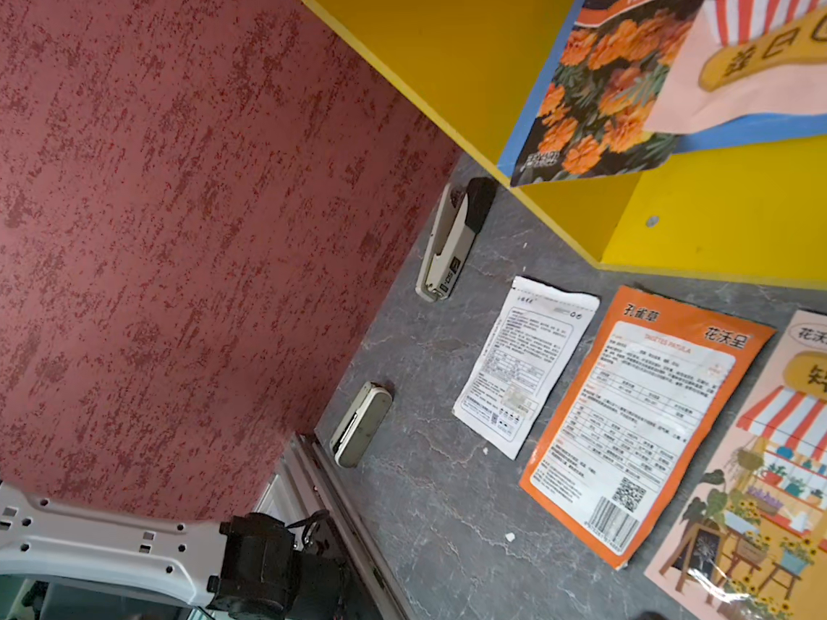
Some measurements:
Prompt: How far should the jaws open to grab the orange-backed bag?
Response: Approximately 10.0cm

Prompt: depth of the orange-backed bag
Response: Approximately 33.8cm

